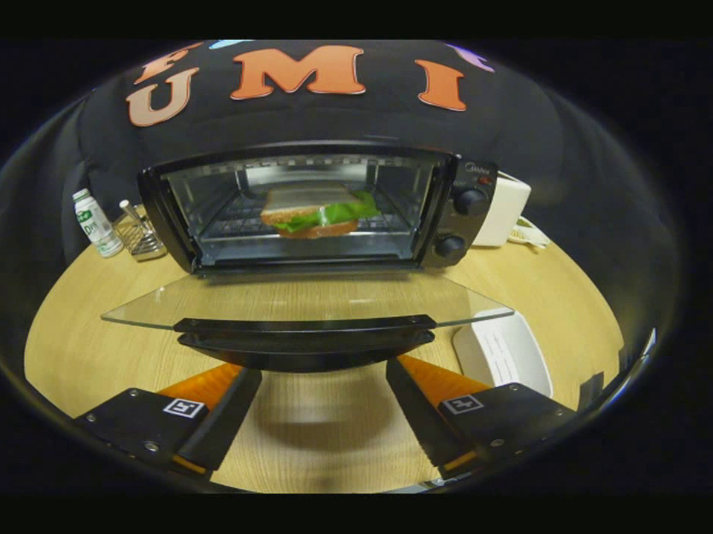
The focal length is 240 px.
Question: how far is it the point at 353,153 to the toaster oven at 316,211
Answer: Around 3.1 in.

Question: depth from camera for the point at 499,332
Answer: Around 7.6 in.

Question: Can you tell me whether the point at 258,165 or the point at 457,353 is closer to the camera?
Answer: The point at 258,165.

Question: What's the distance from my viewpoint to the point at 475,432?
Answer: Around 2.2 in.

Question: What's the depth of the toaster oven at 316,211 in this frame?
Answer: Around 9.4 in.

Question: Estimate depth: the point at 311,142.
Answer: Around 7.1 in.

